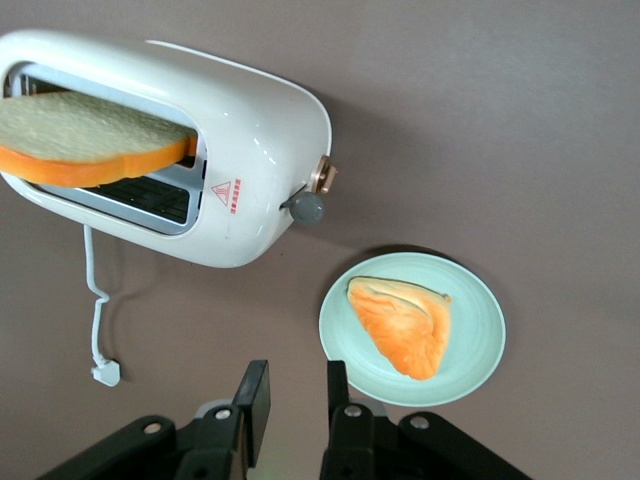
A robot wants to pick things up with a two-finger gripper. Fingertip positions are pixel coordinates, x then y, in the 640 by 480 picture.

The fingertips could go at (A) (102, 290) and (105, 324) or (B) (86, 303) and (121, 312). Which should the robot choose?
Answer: B

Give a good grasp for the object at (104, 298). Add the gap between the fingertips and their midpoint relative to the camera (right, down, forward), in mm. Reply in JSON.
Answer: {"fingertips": [[93, 301], [115, 307]], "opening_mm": 33, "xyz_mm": [-297, 86, 517]}

